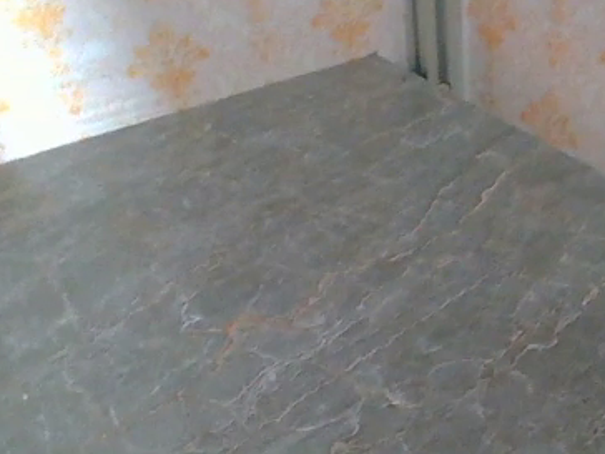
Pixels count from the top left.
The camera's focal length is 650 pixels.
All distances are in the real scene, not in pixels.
The spot at pixel (328, 265) and the spot at pixel (521, 190) sit about 11cm from each other.
The spot at pixel (288, 340) and the spot at pixel (534, 192) sit about 15cm from each other.
The spot at pixel (487, 328) and the spot at pixel (231, 286) sit about 12cm from each other.
In this image, the depth of the spot at pixel (231, 286) is roughly 30cm.
Seen from the camera, of the spot at pixel (288, 340) and the spot at pixel (534, 192) the further one is the spot at pixel (534, 192).
The front-to-back separation from the spot at pixel (487, 328) back to the spot at pixel (521, 190) is 8cm.
Looking at the spot at pixel (77, 451) and the spot at pixel (328, 265), what sits nearer the lens is the spot at pixel (77, 451).
